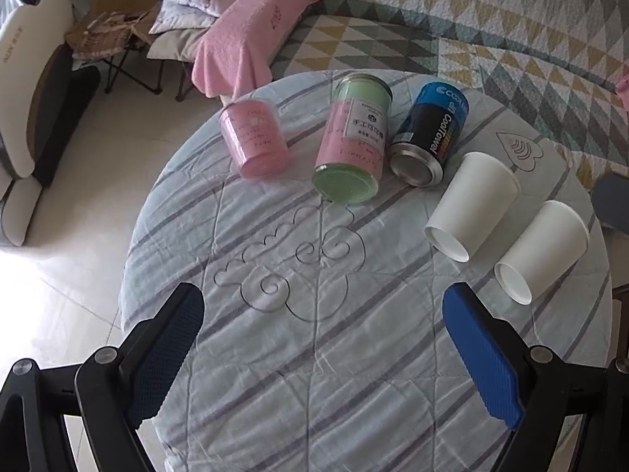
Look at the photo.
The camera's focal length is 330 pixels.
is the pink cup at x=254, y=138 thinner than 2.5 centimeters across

no

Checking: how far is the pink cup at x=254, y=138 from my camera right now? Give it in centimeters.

about 32.2 centimeters

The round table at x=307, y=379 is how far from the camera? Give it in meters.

about 0.256 meters

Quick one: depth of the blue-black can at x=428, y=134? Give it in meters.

about 0.316 meters

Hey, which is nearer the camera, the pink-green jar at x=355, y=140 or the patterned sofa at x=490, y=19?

the pink-green jar

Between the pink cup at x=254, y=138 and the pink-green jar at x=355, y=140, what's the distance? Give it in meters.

about 0.100 meters

